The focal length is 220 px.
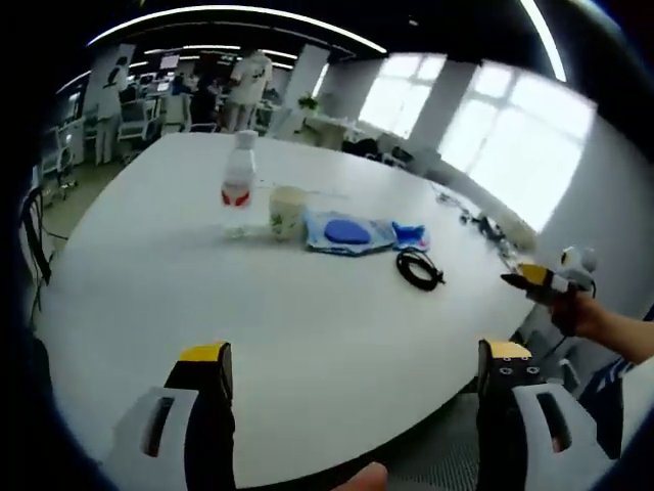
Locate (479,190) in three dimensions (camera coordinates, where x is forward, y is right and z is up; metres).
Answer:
(2.146, 1.548, 0.729)

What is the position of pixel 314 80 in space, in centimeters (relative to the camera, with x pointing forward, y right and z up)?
(420.0, -86.6, 439.2)

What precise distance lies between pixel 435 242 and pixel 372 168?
2.097 feet

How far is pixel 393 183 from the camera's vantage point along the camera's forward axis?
1.009 m

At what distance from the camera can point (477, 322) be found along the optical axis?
40.3 cm

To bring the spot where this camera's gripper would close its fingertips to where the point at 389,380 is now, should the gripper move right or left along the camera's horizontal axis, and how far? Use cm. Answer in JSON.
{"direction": "right", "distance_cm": 5.7}

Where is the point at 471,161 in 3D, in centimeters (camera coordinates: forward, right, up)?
(221.3, 153.4, 113.9)

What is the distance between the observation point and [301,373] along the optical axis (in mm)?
215

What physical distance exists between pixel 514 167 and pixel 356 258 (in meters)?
2.441

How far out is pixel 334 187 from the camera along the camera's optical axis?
0.671 m

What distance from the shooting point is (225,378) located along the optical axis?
7.7cm

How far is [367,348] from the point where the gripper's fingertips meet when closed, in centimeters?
17.2

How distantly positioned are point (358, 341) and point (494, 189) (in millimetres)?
2542

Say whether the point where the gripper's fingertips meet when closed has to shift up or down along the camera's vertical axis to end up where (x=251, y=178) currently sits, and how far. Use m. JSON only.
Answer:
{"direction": "up", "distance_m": 0.161}

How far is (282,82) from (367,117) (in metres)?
2.564

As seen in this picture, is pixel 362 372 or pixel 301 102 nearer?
pixel 362 372

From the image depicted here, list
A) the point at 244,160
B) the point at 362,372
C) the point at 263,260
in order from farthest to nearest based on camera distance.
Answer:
the point at 263,260
the point at 244,160
the point at 362,372

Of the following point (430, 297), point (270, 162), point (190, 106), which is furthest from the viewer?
point (190, 106)

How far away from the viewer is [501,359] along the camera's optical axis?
0.076m

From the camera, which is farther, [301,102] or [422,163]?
[301,102]

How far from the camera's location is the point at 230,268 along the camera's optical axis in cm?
28.8

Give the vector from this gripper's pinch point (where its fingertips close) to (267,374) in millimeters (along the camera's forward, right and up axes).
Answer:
(73, -85, -82)

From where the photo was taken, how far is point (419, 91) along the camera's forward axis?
2703mm

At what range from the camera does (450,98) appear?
226.7cm

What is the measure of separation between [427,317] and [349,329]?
16.1 cm

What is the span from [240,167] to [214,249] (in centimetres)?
13.6

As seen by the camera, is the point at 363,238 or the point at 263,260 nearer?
the point at 263,260
